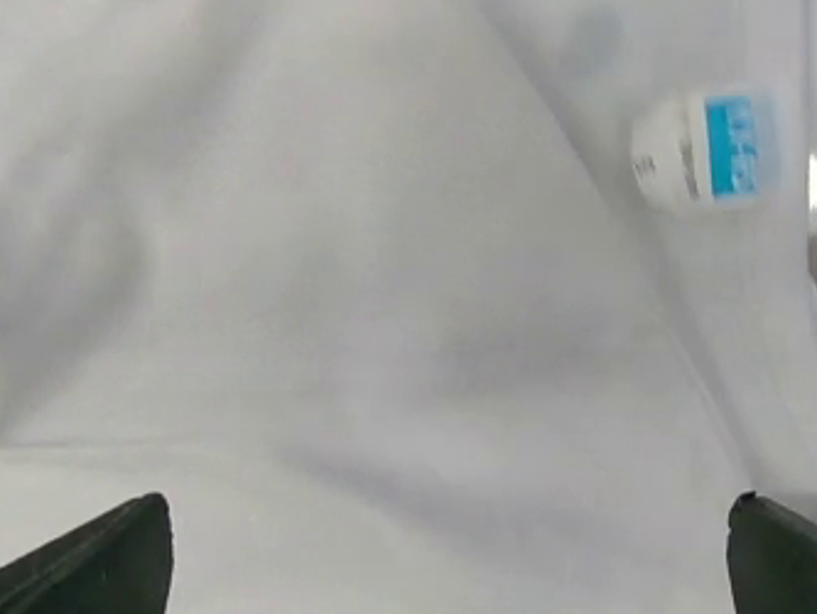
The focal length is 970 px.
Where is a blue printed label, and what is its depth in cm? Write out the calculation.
Position in the image: (744, 151)
Endpoints: (739, 96), (746, 196)
Apparent size = √((746 − 739)² + (196 − 96)²) = 100 px
True size ≈ 2.1 cm
Distance from the camera = focal length × true size / apparent size = 970 × 2.1 / 100 = 20.4 cm
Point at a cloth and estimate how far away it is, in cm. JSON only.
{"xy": [101, 155], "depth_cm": 21.5}
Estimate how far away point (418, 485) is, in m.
0.247
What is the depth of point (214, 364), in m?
0.235
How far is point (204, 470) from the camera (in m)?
0.248
